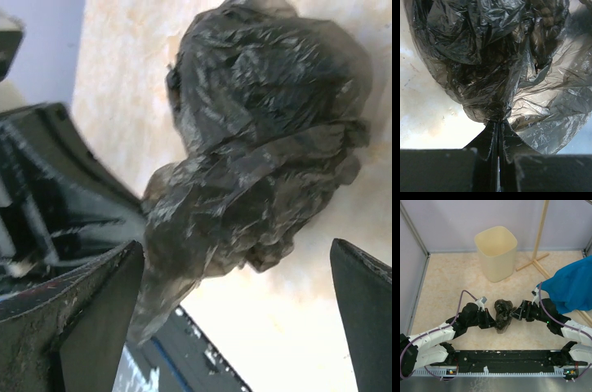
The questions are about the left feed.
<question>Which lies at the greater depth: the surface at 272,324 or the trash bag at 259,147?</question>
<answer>the surface at 272,324</answer>
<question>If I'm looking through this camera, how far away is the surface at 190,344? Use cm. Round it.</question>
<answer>35 centimeters</answer>
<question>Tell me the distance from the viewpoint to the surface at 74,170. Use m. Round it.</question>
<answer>0.23 meters</answer>
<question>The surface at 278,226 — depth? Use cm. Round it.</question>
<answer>17 centimeters</answer>
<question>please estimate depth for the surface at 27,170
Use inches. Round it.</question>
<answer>9 inches</answer>
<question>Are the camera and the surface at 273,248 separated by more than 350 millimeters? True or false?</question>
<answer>false</answer>
